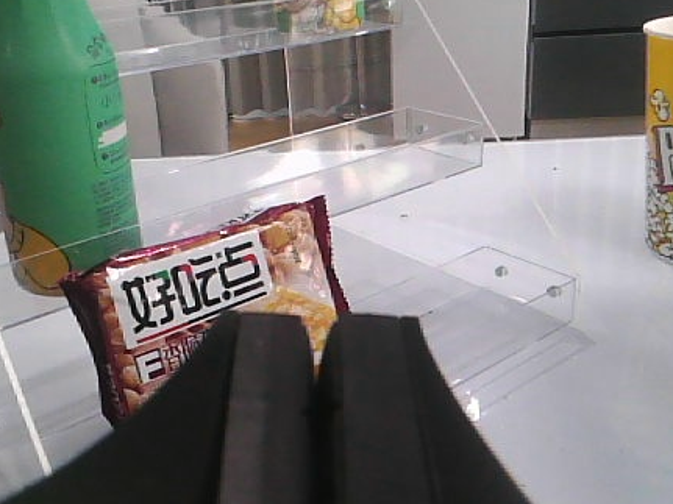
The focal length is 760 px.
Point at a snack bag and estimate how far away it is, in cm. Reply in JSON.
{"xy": [147, 306], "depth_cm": 34.8}
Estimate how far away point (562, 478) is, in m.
0.383
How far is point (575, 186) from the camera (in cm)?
77.1
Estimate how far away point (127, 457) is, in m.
0.076
